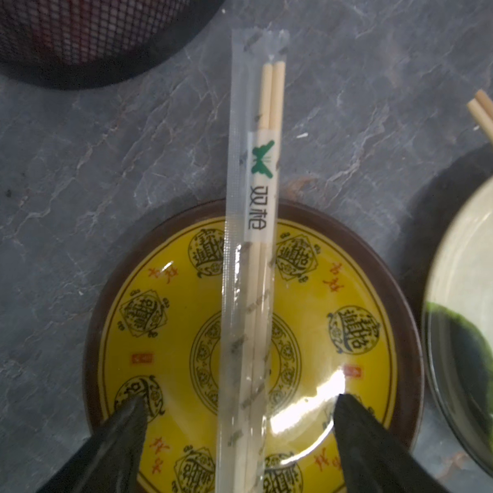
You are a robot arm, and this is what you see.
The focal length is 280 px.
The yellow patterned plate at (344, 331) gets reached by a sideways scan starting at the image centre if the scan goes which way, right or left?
right

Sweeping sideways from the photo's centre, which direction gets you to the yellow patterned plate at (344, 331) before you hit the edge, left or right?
right

